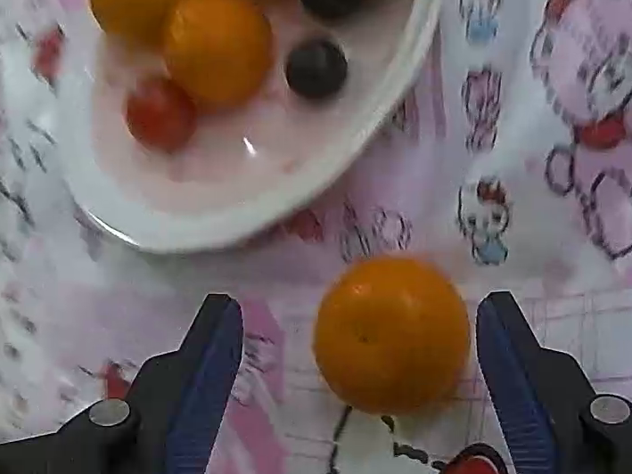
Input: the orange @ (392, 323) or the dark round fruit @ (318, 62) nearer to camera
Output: The orange
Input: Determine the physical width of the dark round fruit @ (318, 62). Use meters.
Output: 0.023 meters
